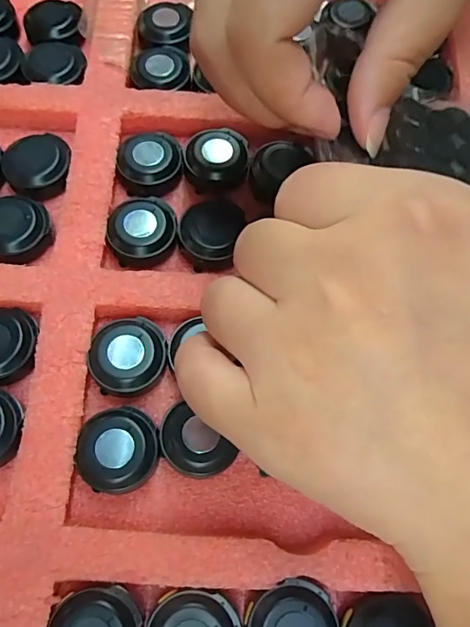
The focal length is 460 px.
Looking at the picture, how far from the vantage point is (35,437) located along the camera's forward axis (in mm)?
157

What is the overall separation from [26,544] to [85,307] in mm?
87

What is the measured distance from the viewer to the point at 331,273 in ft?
0.356

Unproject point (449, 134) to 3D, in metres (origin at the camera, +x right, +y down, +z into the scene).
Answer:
(0.097, -0.080, 0.224)

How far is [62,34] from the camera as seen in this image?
0.241 meters

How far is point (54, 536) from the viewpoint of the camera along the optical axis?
143 mm

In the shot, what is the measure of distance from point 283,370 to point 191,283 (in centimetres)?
8.5

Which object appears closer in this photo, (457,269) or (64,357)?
(457,269)

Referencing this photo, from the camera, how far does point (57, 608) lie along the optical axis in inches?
5.34

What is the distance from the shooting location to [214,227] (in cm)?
20.2

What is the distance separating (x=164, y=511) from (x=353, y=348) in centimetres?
10.0

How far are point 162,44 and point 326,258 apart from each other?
0.189m

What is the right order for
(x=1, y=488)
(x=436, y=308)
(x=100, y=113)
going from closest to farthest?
1. (x=436, y=308)
2. (x=1, y=488)
3. (x=100, y=113)

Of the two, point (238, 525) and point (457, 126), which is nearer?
point (238, 525)

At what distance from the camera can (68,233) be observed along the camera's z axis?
193 millimetres

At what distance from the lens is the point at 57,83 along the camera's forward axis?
0.746 ft

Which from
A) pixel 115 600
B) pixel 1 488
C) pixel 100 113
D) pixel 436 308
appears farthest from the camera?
pixel 100 113

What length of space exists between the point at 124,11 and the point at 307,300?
0.727ft

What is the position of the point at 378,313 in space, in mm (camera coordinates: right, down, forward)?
(31, 0, 101)

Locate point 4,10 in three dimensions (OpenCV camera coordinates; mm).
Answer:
(-118, -154, 245)

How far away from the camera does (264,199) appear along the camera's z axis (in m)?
0.220

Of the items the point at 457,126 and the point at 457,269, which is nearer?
the point at 457,269

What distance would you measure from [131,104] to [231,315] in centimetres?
14.6
